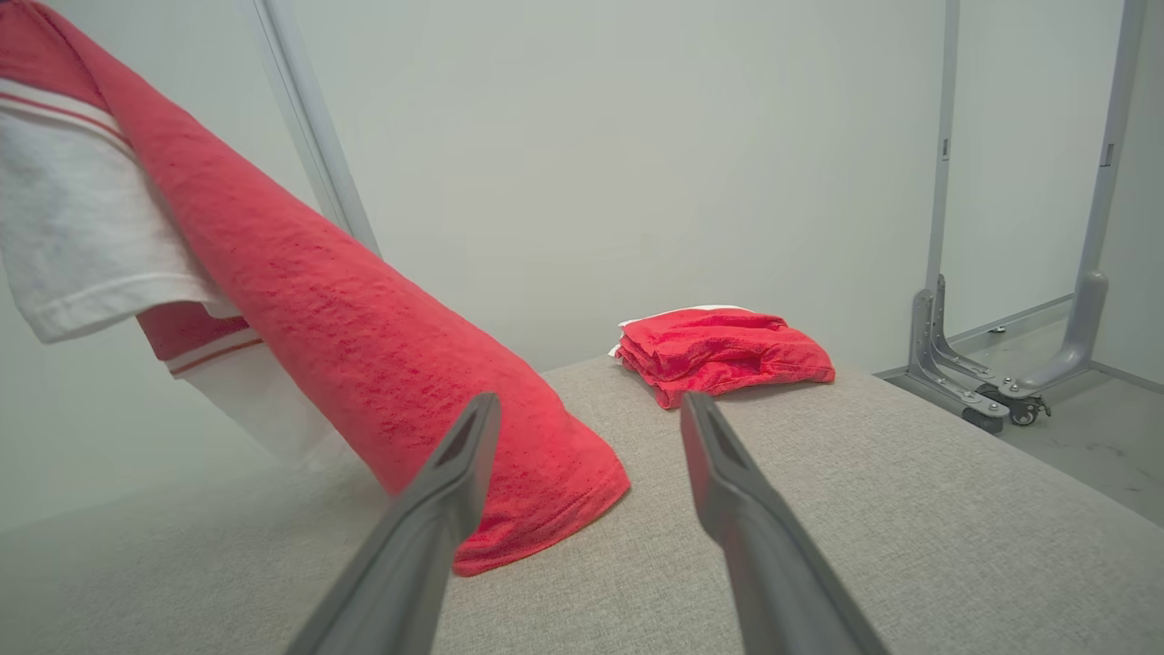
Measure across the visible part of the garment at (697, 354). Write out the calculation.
Real size ~ 16.7 cm
Opposite edges: (625, 367), (807, 336)
Size in pixels = sqrt((807 - 625)**2 + (367 - 336)**2) = 185 px
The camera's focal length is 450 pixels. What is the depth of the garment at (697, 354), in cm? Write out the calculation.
Distance = focal length * real size / size in pixels = 450 * 16.7 / 185 = 40.6 cm
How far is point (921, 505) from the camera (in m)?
0.249
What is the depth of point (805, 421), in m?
0.335
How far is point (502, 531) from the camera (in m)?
0.258
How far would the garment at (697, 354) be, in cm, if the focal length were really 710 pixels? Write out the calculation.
Distance = focal length * real size / size in pixels = 710 * 16.7 / 185 = 64.1 cm
